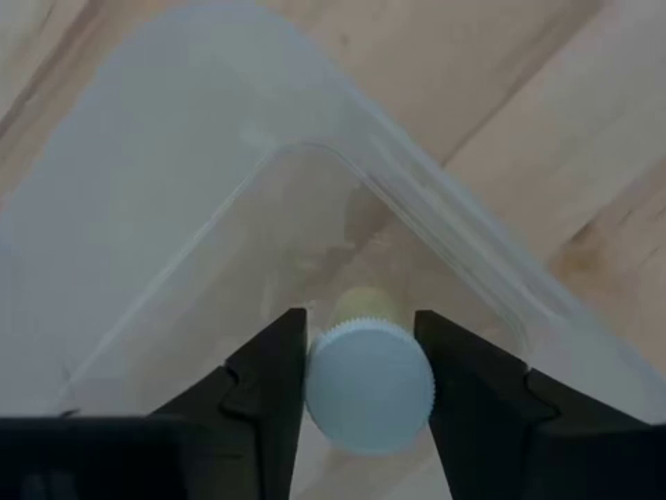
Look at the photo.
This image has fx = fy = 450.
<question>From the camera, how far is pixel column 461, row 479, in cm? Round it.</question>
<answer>8 cm</answer>
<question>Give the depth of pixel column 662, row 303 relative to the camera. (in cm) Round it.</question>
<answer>15 cm</answer>
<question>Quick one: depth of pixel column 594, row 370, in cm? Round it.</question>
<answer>16 cm</answer>
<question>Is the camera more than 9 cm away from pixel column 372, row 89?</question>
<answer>Yes</answer>
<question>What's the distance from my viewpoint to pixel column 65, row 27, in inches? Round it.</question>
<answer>7 in</answer>
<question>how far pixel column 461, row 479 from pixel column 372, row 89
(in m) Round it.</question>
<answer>0.13 m</answer>
